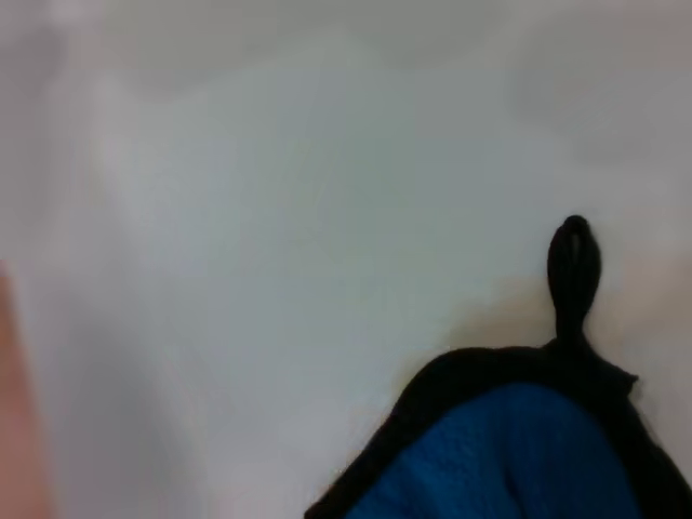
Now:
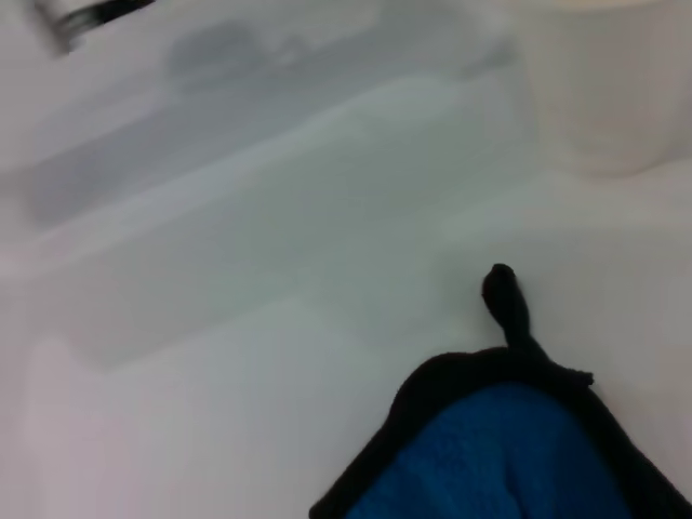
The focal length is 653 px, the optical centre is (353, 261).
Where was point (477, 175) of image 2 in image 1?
out of view
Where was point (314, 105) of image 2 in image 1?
out of view
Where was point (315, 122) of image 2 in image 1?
out of view
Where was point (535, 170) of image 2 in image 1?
out of view
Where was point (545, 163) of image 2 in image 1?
out of view
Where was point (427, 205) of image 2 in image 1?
out of view
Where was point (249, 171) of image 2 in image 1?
out of view
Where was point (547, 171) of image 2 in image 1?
out of view
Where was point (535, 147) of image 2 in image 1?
out of view
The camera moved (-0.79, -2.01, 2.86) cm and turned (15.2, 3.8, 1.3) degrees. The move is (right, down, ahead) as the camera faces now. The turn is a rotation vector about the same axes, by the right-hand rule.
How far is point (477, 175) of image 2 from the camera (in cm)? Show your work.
In image 1: out of view, so can't triangulate
Depth ≈ 26.3 cm
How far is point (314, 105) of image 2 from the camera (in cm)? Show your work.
In image 1: out of view, so can't triangulate
Depth ≈ 31.2 cm
